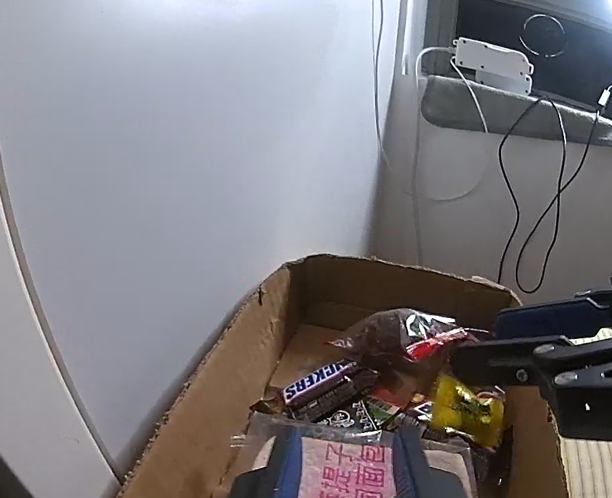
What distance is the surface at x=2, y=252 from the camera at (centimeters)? The depth is 9.2 cm.
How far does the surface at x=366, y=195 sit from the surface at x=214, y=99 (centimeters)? That's roughly 41.1 cm.
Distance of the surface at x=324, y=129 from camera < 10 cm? no
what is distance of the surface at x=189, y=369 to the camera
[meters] Roughly 0.209 m.
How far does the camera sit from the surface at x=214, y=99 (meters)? Somewhere near 0.195 m.
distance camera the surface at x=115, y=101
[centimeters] Depth: 13.4 cm.
